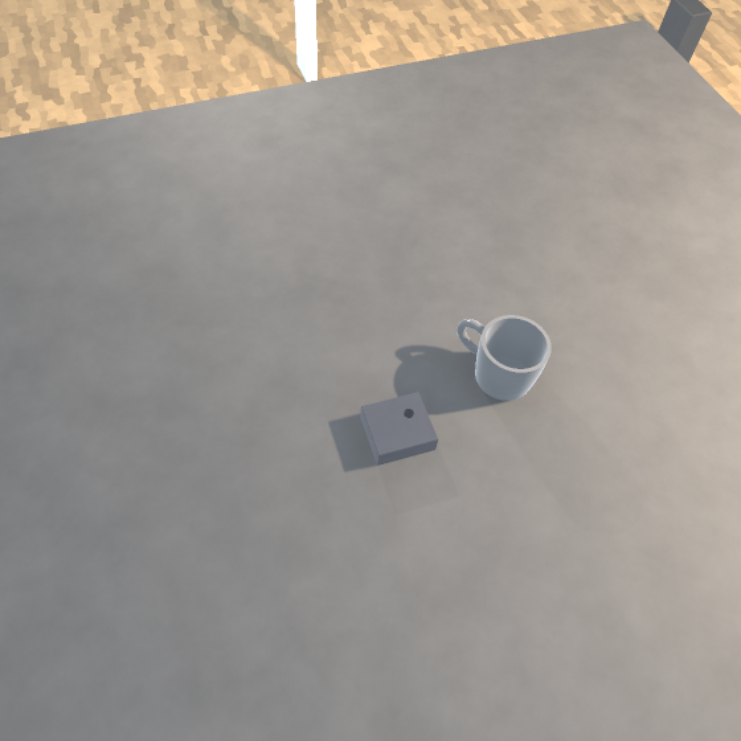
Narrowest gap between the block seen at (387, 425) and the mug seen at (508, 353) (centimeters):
7.3
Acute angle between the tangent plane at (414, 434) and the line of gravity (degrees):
90
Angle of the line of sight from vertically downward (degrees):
33
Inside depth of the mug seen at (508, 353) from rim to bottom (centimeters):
6.3
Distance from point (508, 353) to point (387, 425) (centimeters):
18.2
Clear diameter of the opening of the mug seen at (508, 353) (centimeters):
6.6
